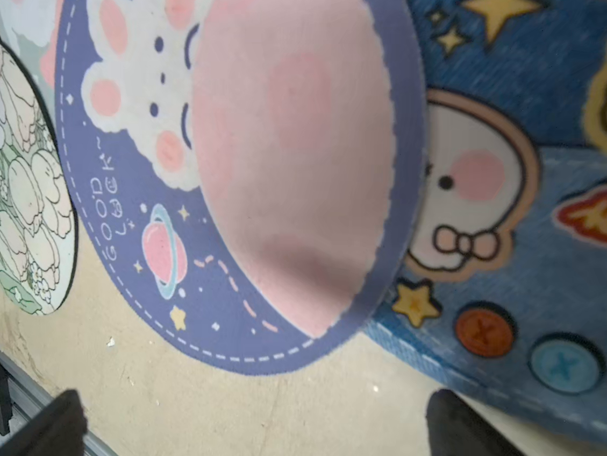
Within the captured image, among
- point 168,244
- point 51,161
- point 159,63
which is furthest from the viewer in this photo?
point 51,161

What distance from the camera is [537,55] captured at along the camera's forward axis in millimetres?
85

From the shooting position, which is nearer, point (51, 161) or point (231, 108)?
point (231, 108)

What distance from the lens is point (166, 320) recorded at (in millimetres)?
172

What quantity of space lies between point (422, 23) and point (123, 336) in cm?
19.7

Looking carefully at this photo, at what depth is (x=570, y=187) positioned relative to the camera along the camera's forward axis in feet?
0.293

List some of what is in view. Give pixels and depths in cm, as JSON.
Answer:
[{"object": "blue bear coaster", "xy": [584, 169], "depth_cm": 8.7}]

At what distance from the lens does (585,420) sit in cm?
10.0

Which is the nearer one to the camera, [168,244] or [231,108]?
[231,108]

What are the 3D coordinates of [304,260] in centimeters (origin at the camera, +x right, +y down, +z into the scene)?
(-0.1, 1.0, 12.6)

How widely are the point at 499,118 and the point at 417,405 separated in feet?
0.268

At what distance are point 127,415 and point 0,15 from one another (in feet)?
0.766

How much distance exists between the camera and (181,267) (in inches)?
6.21

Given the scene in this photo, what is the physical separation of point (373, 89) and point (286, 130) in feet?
0.097

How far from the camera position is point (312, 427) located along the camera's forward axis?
0.144m

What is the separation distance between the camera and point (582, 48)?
8.2 centimetres

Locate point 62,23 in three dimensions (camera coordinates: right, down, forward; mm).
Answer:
(-117, -93, 158)

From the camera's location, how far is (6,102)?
201 mm
